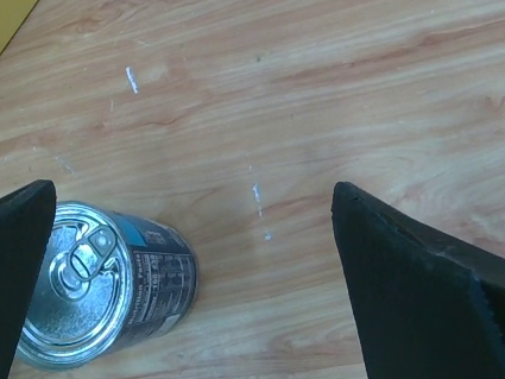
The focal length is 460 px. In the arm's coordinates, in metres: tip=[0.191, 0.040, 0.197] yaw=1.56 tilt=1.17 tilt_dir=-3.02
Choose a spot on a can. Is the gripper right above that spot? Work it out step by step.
Can: pixel (102, 286)
Spot straight below the gripper: (277, 236)
Error right in the image ≈ -0.074 m
Error up in the image ≈ -0.032 m
Image right, in the arm's axes = (cos(yaw), sin(yaw)) = (cos(1.56), sin(1.56)) = (0.011, 1.000)
Image up, in the arm's axes = (-sin(yaw), cos(yaw)) = (-1.000, 0.011)
Move = error right × image right + error up × image up = -0.074 × (0.011, 1.000) + (-0.032) × (-1.000, 0.011) = (0.031, -0.074) m
Target = tip + move = (0.191, 0.040) + (0.031, -0.074) = (0.222, -0.034) m
Length of the move = √(0.031² + (-0.074)²) = 0.080 m
Lined up (within 0.02 m)? 0.080 ≥ 0.02, so no
